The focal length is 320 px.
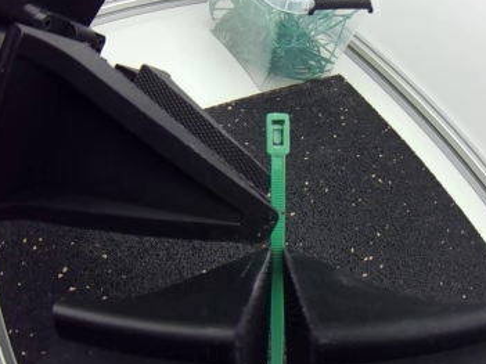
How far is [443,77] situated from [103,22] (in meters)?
0.674

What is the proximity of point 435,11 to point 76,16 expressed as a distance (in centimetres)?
54.8

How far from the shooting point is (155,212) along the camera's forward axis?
0.082 meters

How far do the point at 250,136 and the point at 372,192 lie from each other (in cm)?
17.6

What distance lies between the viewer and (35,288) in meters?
0.267

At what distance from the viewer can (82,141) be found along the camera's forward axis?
0.077 m

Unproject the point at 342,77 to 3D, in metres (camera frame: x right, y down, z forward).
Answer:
(0.173, -0.183, 0.513)

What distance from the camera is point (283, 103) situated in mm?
454

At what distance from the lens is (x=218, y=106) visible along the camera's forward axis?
1.422 ft

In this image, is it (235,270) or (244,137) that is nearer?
(235,270)

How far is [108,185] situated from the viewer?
0.081m

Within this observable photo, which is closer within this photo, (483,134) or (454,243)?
(454,243)

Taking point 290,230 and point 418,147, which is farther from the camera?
point 418,147

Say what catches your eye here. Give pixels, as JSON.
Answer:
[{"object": "green cable tie", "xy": [277, 202]}]

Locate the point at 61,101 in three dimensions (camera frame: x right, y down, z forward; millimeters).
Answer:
(-49, -21, 72)

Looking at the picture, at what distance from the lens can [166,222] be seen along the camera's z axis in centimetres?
8.2

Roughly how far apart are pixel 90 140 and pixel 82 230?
27.9 cm

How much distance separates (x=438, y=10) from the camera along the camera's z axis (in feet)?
1.325
